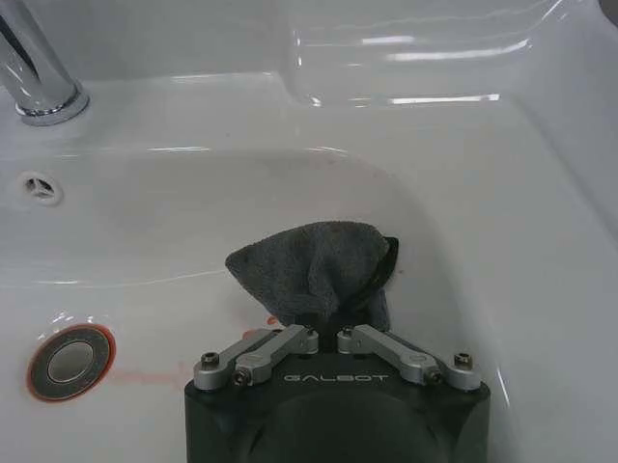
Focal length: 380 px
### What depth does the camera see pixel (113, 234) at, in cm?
30.5 centimeters

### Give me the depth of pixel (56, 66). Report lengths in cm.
27.4 centimeters

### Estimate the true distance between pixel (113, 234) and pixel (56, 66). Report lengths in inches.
5.1 inches

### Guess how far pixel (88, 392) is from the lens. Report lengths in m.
0.283 meters

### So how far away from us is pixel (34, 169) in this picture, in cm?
27.1 centimeters

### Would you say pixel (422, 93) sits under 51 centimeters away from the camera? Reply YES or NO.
YES

